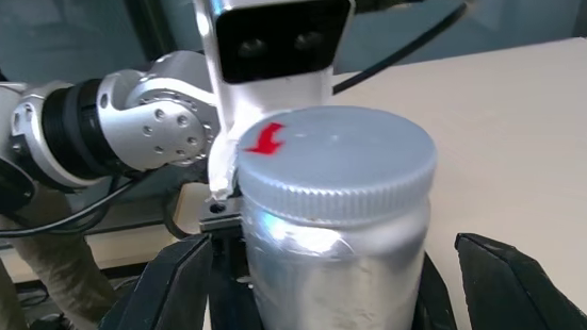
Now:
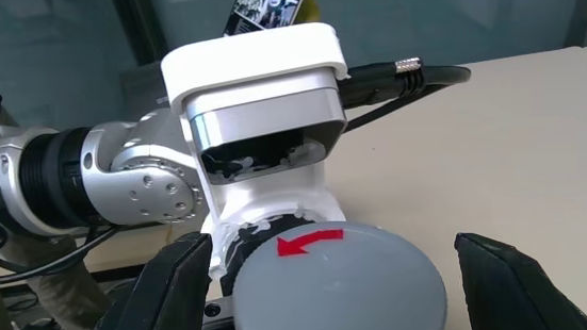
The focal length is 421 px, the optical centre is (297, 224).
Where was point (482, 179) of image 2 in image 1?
[482, 158]
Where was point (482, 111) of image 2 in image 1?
[482, 99]
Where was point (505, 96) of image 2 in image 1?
[506, 85]
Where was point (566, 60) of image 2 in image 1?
[566, 52]
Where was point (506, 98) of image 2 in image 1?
[507, 87]
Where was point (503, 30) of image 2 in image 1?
[505, 30]
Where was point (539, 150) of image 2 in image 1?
[538, 132]
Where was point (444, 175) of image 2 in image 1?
[445, 155]
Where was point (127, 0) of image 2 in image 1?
[138, 1]
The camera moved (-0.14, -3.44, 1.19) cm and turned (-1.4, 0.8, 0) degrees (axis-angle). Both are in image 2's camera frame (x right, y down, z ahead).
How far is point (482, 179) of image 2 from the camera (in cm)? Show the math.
Same point in image 1: (482, 158)
Lens distortion: small
With the camera's turn undone = (482, 158) rotated by (1.4, -0.8, 0) degrees = (476, 148)
Parallax in y = 148 − 179 = -31 px
Pixels from centre = 148 − 224 = -76 px
Depth = (focal length × move down − pixels from centre × move ahead) ÷ parallax = (421 × (-3.44) − (-76) × 1.19) ÷ (-31) = (-1448.24 − (-90.44)) ÷ (-31) = -1357.8 ÷ (-31) = 43.8 cm
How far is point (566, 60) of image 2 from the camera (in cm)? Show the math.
Same point in image 1: (566, 52)
Lens distortion: too large to triangulate
Depth by eye ≈ 66.6 cm
